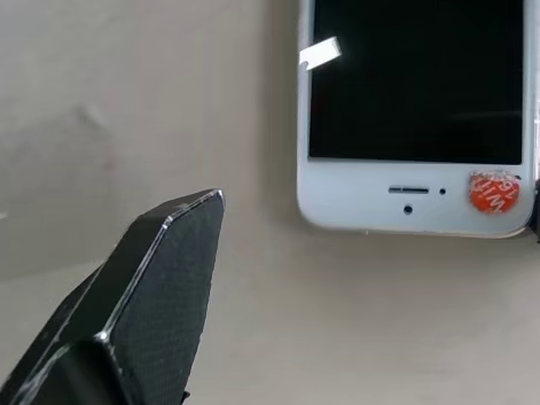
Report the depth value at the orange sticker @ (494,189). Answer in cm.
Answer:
10 cm
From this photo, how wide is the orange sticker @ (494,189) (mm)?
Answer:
11 mm
